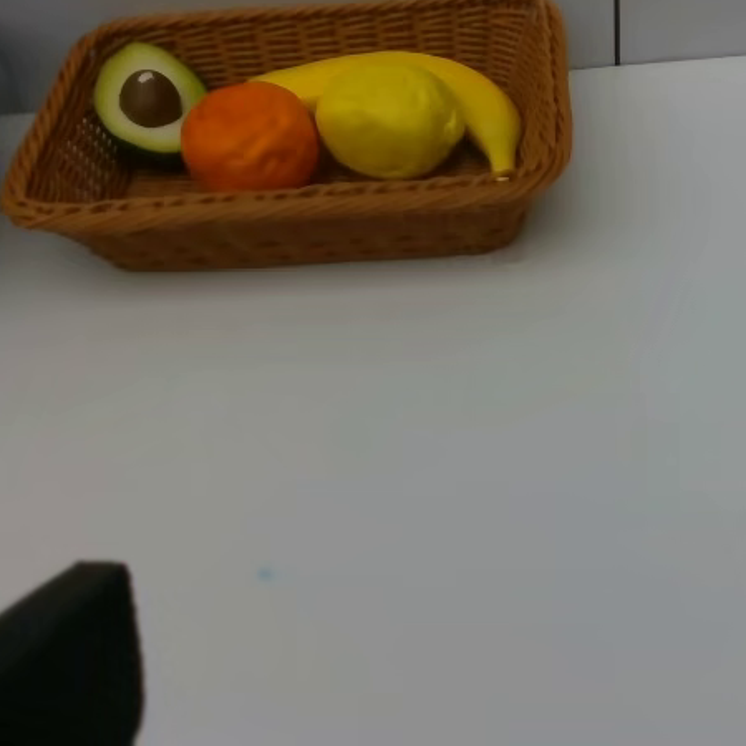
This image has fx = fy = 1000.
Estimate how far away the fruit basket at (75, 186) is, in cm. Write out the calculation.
Actual span ~ 29.6 cm
Opposite edges: (16, 156), (569, 115)
Span in the image = sqrt((569 - 16)**2 + (156 - 115)**2) = 555 px
Distance from the camera = focal length * actual span / span in the image = 1000 * 29.6 / 555 = 53.3 cm
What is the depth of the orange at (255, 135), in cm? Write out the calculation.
Actual span ~ 7.3 cm
Opposite edges: (181, 135), (317, 135)
Span in the image = 317 - 181 = 136 px
Distance from the camera = focal length * actual span / span in the image = 1000 * 7.3 / 136 = 53.7 cm
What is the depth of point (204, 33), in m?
0.62
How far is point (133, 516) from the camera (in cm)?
45.7
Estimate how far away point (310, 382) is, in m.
0.50
